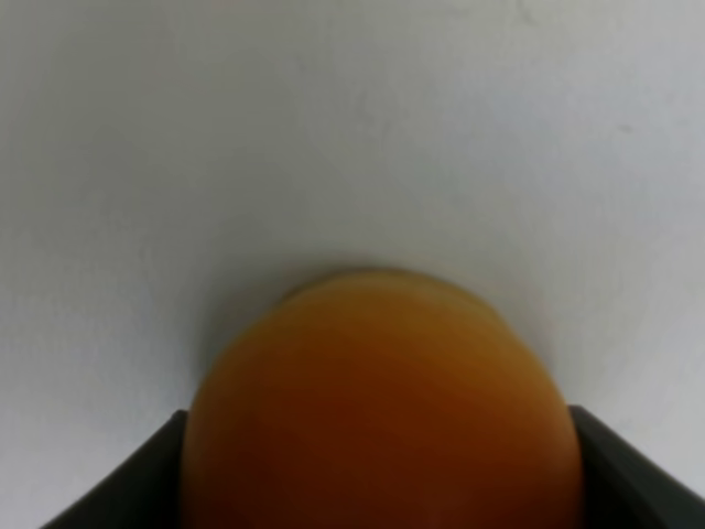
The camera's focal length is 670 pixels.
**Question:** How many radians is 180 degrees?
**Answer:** 180 degrees is pi radians, about 3.14159.

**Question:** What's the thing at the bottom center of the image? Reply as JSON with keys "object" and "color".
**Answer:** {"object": "smooth rounded object, exact type unclear", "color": "orange-brown"}

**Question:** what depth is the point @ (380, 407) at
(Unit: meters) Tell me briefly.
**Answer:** Its depth is about 0.086 metres.

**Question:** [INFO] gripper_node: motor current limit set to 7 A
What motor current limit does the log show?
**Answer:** The log shows a motor current limit of 7 A.

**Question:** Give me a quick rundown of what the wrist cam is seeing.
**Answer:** A rounded orange-brown object fills the lower middle of the frame, very close to the camera and out of focus. Dark gripper parts show at the bottom on both sides of it. Behind it is a plain pale grey surface with a few faint marks.

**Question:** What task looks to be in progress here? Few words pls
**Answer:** Gripping or picking up an object

